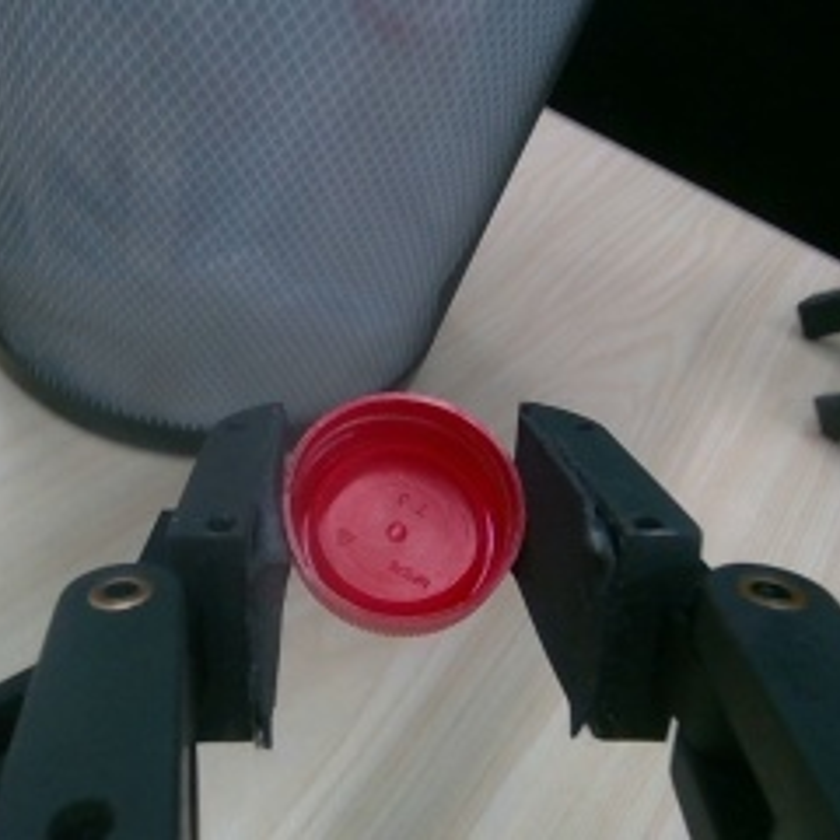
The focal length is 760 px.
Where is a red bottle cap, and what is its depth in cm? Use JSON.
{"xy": [400, 516], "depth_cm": 10.1}
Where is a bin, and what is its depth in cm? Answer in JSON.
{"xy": [232, 194], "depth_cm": 18.8}
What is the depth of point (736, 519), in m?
0.295
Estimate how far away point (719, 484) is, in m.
0.308
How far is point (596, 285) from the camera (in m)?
0.394
